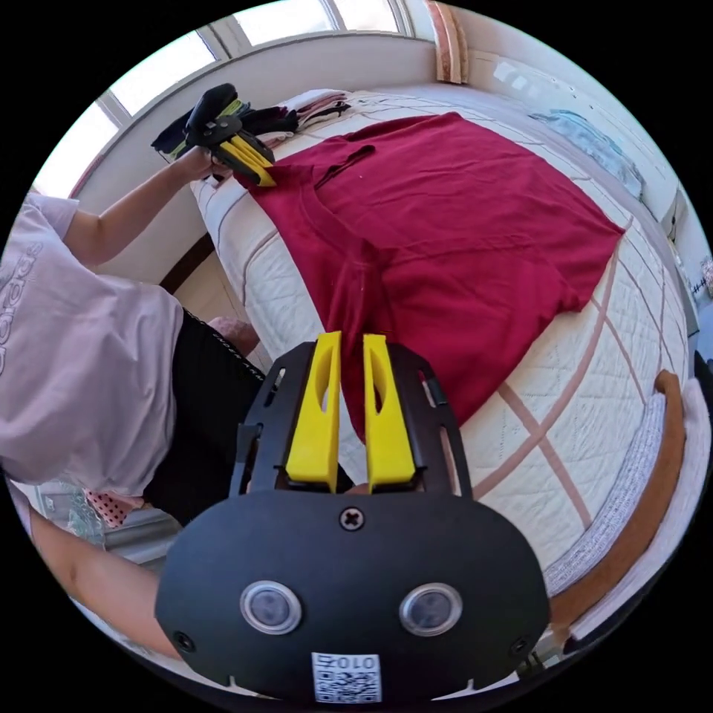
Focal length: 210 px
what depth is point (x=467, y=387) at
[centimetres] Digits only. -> 15.0
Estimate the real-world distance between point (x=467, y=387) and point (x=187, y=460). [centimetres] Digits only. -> 38.5
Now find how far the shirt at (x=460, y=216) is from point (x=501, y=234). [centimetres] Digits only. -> 4.9
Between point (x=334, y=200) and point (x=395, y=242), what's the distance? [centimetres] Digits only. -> 11.8
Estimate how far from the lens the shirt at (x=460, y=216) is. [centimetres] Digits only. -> 18.1
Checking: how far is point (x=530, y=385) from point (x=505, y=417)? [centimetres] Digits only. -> 3.8
